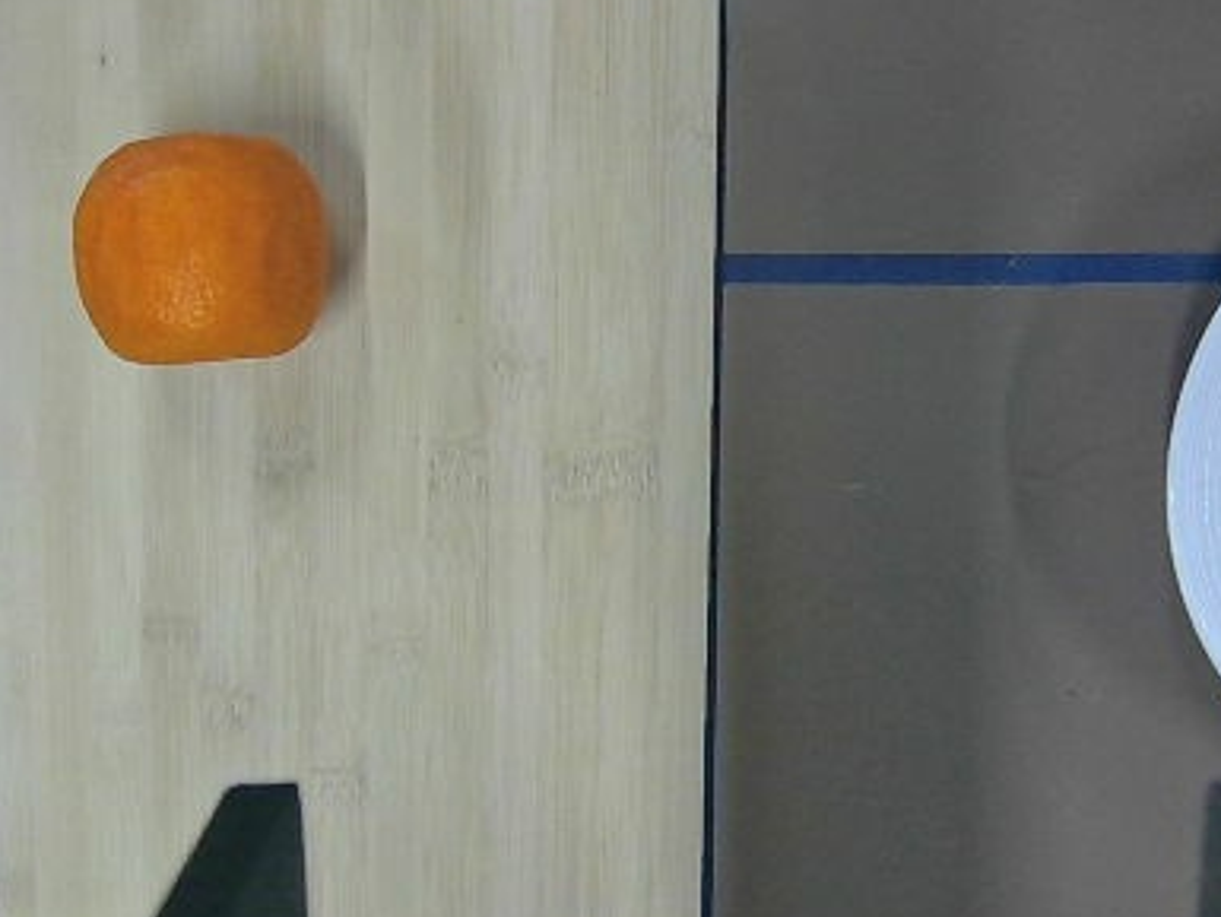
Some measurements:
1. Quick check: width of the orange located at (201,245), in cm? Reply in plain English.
Just about 7.1cm.
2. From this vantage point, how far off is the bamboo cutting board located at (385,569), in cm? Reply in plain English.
Its depth is about 49.3cm.
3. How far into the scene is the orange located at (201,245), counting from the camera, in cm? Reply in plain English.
Close to 40.9cm.
